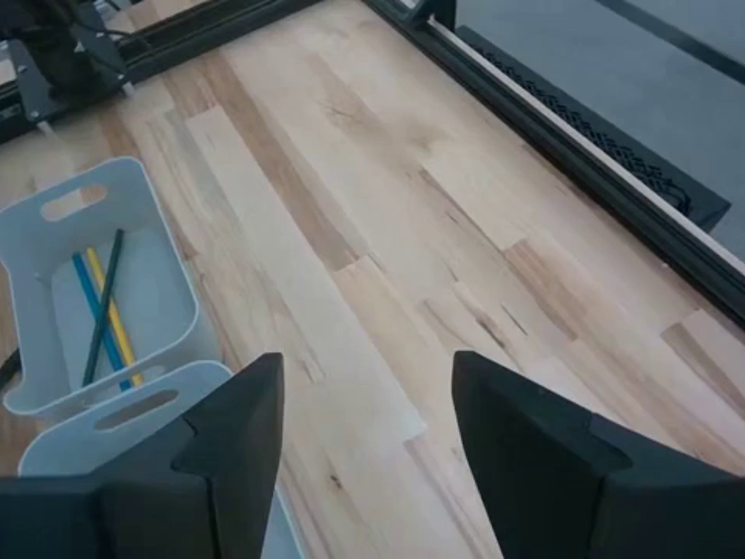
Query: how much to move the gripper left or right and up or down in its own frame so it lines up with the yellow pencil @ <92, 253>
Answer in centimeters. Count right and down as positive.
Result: -22.3, 8.3
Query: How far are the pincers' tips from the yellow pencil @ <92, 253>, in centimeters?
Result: 42.3
